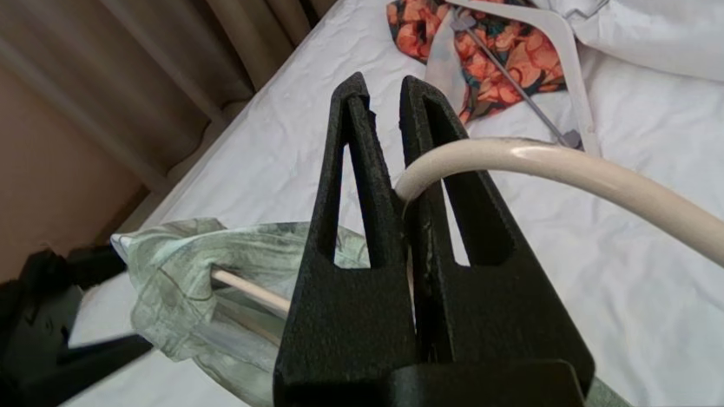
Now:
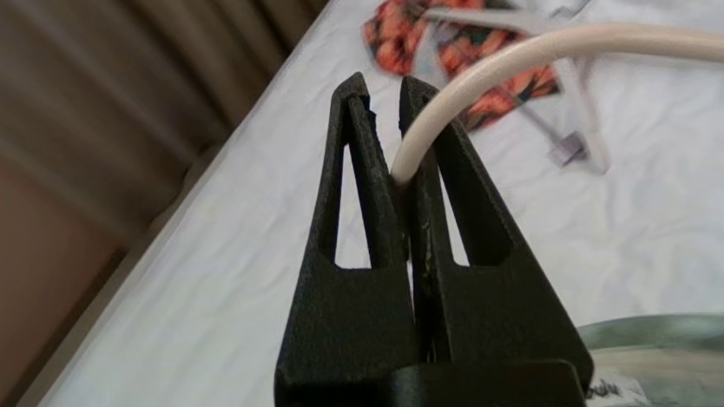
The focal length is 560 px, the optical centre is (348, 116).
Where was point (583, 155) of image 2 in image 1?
[580, 152]
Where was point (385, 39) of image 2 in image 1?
[406, 22]
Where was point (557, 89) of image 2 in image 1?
[563, 87]
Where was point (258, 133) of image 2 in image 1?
[278, 99]
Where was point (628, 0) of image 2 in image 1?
[639, 9]
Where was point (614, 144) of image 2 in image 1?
[609, 145]
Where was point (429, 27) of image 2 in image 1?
[449, 14]
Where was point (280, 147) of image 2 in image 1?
[297, 115]
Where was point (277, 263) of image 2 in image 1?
[284, 221]
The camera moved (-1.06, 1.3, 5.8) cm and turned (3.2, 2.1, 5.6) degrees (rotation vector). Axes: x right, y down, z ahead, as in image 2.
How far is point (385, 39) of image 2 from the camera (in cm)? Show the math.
In image 1: (406, 22)
Lens distortion: small
Corrected for the turn = (406, 22) rotated by (-3.2, -2.1, -5.6) degrees = (377, 50)
Parallax in y = 50 - 39 = 11 px
Pixels from centre = 50 - 116 = -66 px
Depth = (focal length * move down - pixels from centre * move ahead) / parallax = (560 * 1.3 - (-66) * 5.8) / 11 = (728 - (-382.8)) / 11 = 1110.8 / 11 = 101.0 cm
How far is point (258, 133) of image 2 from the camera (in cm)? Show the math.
In image 1: (278, 99)
Lens distortion: small
Corrected for the turn = (278, 99) rotated by (-3.2, -2.1, -5.6) degrees = (257, 138)
Parallax in y = 138 - 133 = 5 px, too small to triangulate
Estimated depth: about 109.3 cm
